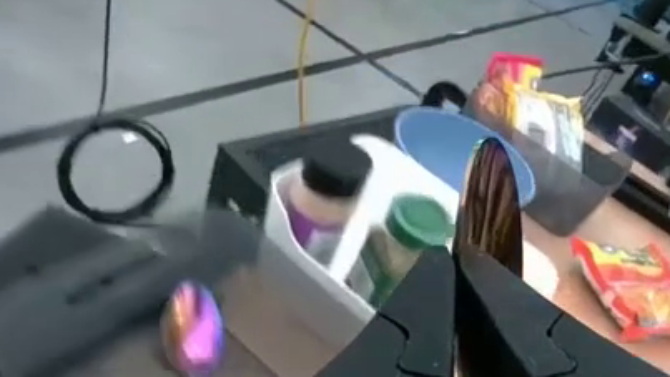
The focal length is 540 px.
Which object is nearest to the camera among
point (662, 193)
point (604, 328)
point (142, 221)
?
point (604, 328)

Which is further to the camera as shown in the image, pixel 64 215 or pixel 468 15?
pixel 468 15

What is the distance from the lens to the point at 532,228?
0.59 metres

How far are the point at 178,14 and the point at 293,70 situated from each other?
63.8cm

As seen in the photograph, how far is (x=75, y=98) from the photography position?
6.384 ft

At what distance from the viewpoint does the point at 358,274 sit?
376 millimetres

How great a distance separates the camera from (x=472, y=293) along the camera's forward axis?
8.3 centimetres

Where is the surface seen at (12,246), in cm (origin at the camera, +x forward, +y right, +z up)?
(80.1, -44.4, -8.0)

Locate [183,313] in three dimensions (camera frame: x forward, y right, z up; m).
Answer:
(0.339, -0.090, -0.075)

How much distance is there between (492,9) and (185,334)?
5.03 metres

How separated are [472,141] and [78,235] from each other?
608 millimetres

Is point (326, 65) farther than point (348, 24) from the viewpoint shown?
No

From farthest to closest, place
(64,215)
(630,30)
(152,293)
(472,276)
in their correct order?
(630,30), (64,215), (152,293), (472,276)

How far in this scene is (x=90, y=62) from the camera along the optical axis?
214.8 centimetres

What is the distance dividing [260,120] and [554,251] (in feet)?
5.76

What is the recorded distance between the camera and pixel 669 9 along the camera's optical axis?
1.03 m

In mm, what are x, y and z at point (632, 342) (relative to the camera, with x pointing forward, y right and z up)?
(483, 281, -147)

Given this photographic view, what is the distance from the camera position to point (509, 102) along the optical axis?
2.046ft

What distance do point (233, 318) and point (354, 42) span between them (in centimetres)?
293.4

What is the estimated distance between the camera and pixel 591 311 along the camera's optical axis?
19.63 inches

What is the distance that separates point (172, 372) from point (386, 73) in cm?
274.2

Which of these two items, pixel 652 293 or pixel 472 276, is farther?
pixel 652 293

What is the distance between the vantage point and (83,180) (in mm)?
1631
